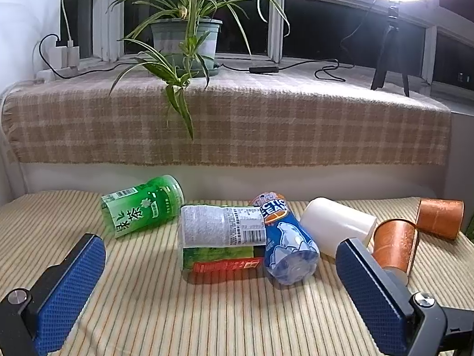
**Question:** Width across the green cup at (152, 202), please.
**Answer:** I'd put it at 6.2 centimeters.

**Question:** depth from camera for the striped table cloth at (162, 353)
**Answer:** Depth: 22.4 centimeters.

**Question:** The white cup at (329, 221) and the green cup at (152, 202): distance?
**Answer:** About 24.5 centimeters apart.

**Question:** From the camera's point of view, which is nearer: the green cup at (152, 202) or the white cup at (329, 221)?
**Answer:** The nearer one is the white cup.

